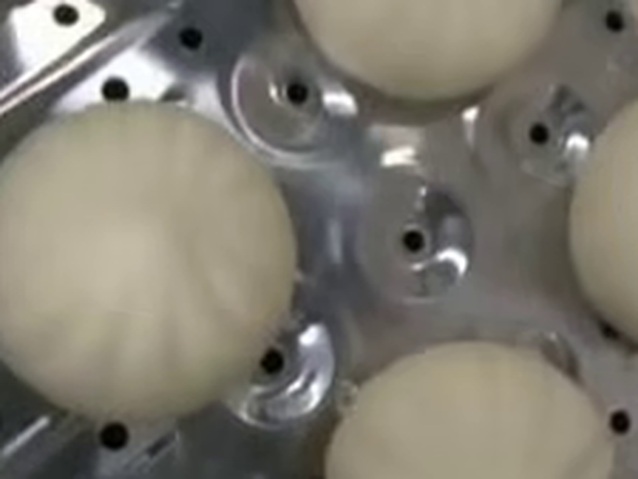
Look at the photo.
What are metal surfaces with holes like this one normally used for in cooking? Steaming or draining food.
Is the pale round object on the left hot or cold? The photo can't show its temperature, so I can't tell.
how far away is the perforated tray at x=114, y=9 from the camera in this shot The perforated tray at x=114, y=9 sits about 25.9 cm away.
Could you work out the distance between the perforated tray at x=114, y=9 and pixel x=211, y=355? Roughly 10.9 cm.
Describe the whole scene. Four pale, rounded objects that look like steamed buns rest on a shiny metal surface dotted with dark holes. The one on the left is the most fully visible and has faint pleats, while the others are cut off by the edges of the photo. Light glints off the metal between them.
